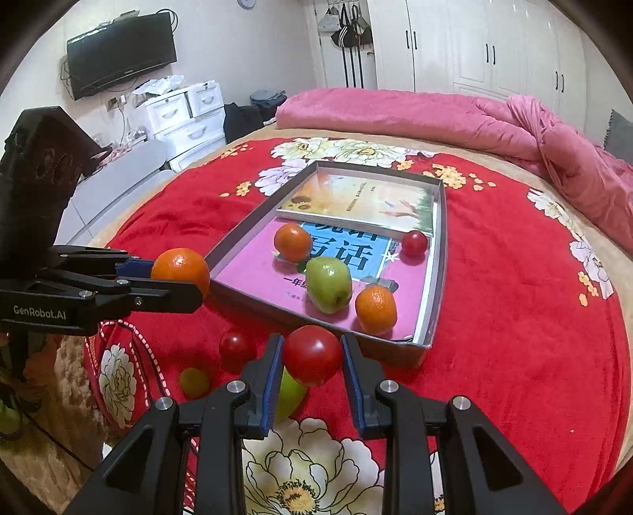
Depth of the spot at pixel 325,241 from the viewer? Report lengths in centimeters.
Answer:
28.0 centimeters
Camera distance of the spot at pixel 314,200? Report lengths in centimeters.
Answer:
33.6 centimeters
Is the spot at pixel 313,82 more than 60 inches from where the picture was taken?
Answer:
yes
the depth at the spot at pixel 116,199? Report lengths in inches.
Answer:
34.2 inches
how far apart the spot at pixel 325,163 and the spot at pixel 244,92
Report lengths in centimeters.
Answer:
214.7 centimeters
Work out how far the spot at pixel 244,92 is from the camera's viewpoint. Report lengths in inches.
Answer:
68.3 inches
